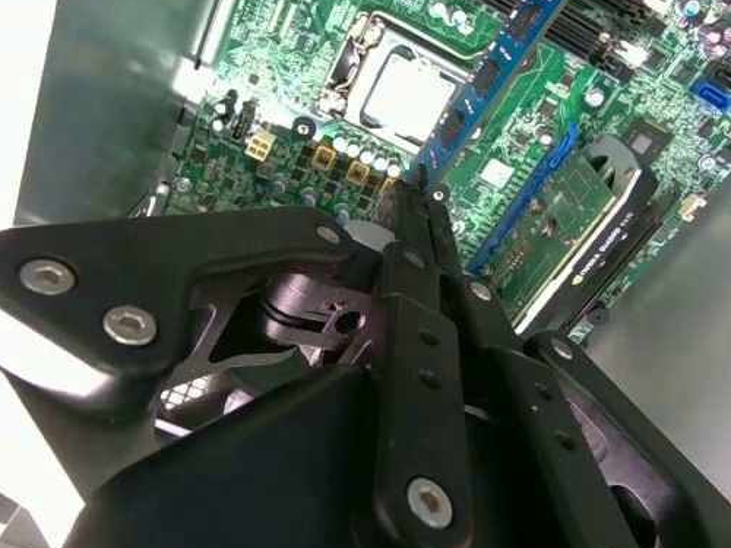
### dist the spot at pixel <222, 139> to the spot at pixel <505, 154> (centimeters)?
They're about 13.9cm apart.

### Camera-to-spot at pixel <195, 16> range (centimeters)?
24.1cm from the camera.

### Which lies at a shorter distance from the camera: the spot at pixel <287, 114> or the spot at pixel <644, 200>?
The spot at pixel <644, 200> is nearer.

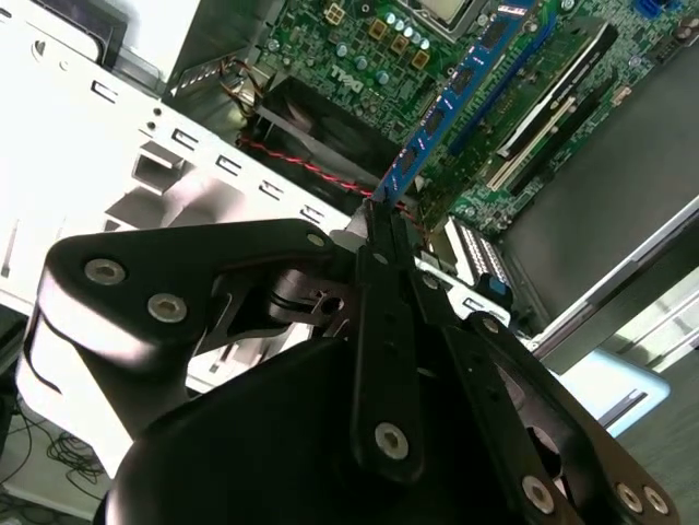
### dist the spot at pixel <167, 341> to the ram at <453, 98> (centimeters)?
They're about 13.3cm apart.

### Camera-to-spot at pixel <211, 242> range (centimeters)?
9.2cm from the camera.

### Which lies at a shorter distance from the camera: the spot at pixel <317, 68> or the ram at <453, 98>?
The ram at <453, 98> is nearer.

